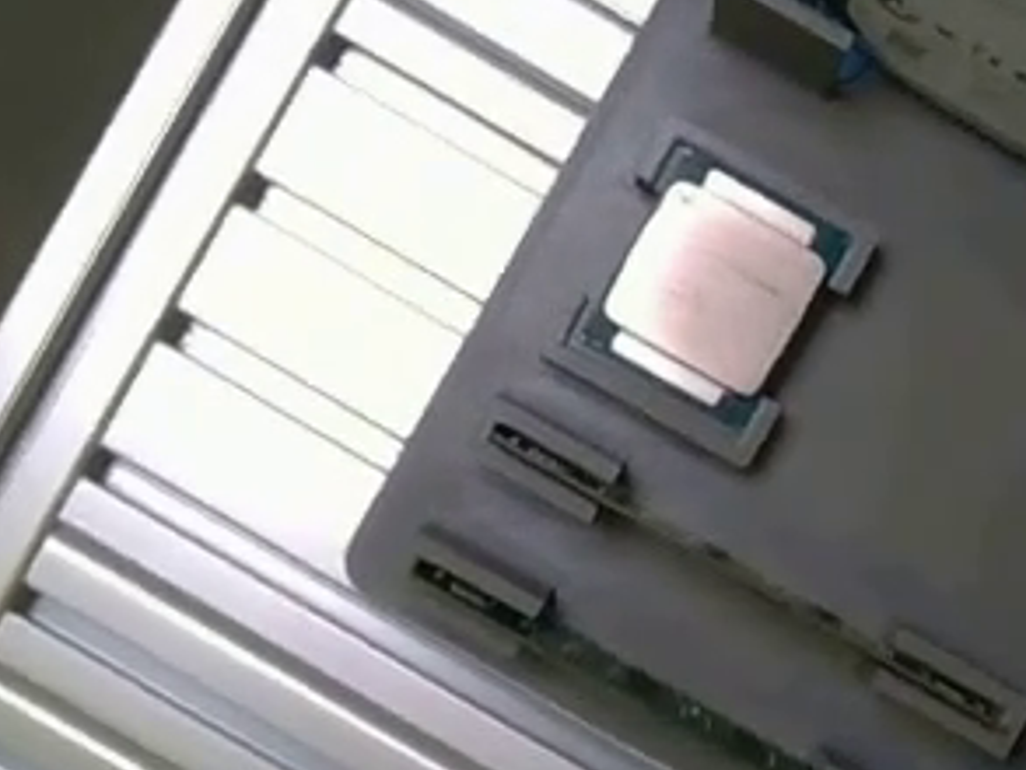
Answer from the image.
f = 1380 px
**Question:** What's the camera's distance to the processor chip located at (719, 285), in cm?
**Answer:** 32.0

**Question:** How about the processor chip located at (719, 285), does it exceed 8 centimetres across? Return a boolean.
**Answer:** false

